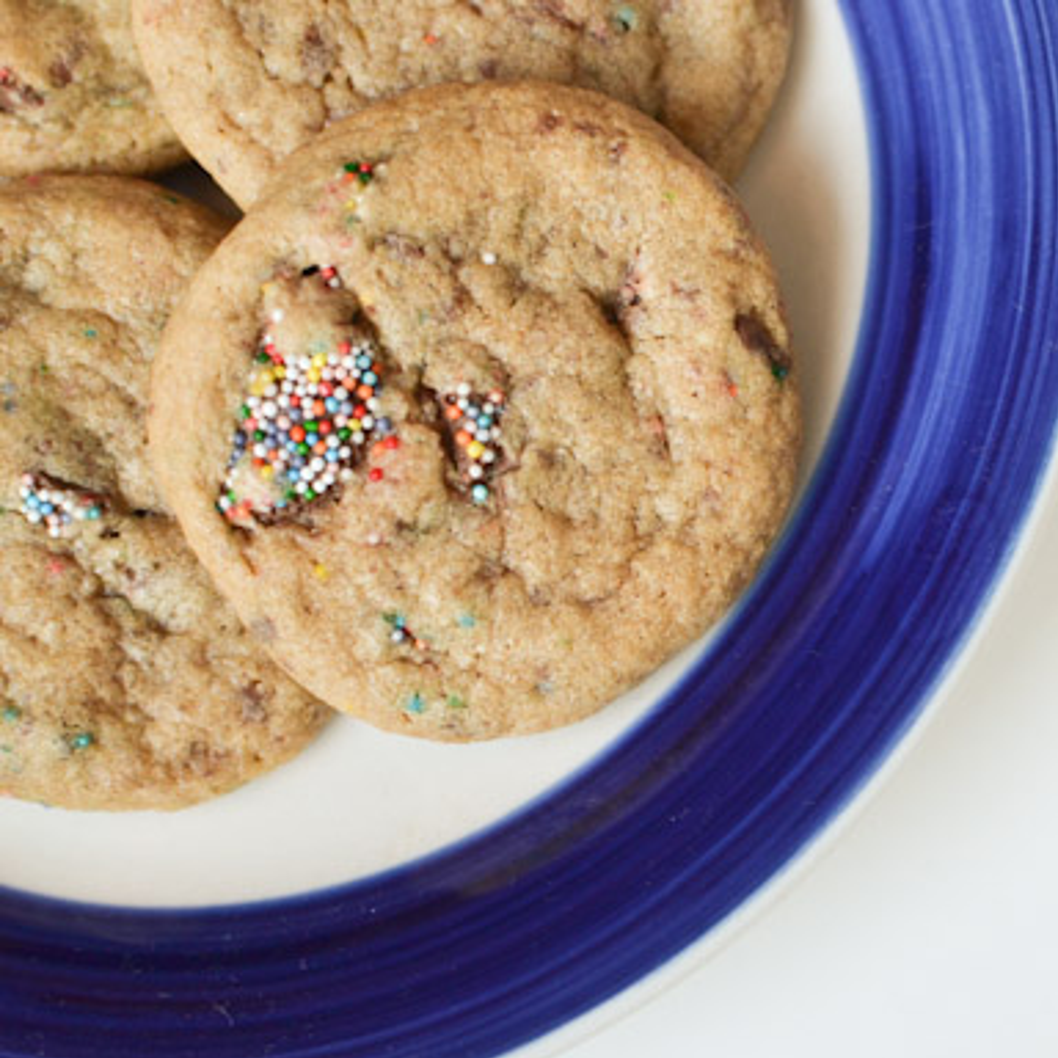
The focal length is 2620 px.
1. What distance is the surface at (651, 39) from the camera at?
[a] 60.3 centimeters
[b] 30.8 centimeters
b
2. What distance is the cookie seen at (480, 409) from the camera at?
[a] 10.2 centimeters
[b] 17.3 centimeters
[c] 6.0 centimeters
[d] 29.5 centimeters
d
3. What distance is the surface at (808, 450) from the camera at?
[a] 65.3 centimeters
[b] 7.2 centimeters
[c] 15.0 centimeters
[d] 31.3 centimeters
d
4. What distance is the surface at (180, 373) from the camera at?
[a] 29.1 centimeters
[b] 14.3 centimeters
a
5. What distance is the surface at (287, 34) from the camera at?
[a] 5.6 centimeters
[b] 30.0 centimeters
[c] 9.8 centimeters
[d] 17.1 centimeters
b
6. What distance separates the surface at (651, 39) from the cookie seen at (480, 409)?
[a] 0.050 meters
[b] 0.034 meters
a
